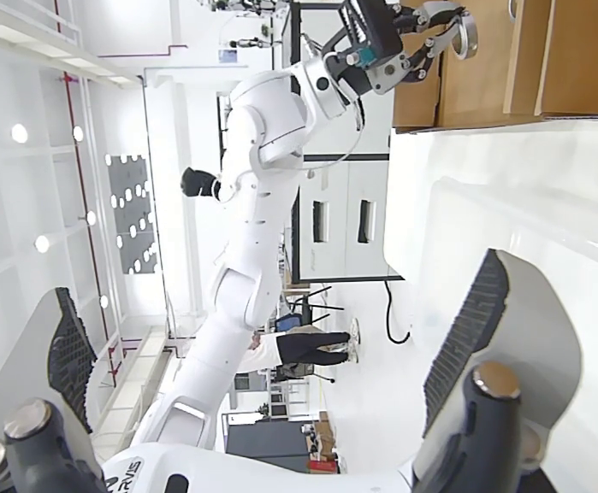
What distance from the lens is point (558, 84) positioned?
0.309 meters

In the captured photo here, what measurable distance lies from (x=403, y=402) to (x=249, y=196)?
2.606 meters

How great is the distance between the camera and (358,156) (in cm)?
108.9

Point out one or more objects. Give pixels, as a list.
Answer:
- held ring [466, 38]

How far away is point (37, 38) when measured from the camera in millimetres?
4376

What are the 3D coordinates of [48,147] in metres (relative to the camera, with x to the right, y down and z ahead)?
(-3.523, -1.348, 5.580)

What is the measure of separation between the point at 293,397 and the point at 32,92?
529.2 cm

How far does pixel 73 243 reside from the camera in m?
6.136

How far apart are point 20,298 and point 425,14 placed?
19.297 ft

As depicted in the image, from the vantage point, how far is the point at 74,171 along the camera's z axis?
6.173m

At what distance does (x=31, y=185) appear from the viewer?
5.222 m

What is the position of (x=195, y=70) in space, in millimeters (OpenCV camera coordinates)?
(-1591, -2547, 6081)

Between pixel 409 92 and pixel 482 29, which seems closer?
pixel 482 29

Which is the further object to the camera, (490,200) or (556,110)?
(490,200)

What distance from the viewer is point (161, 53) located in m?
6.049

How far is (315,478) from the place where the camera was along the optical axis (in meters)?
0.485

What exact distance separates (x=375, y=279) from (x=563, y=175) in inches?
32.62

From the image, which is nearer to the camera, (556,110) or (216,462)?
(556,110)
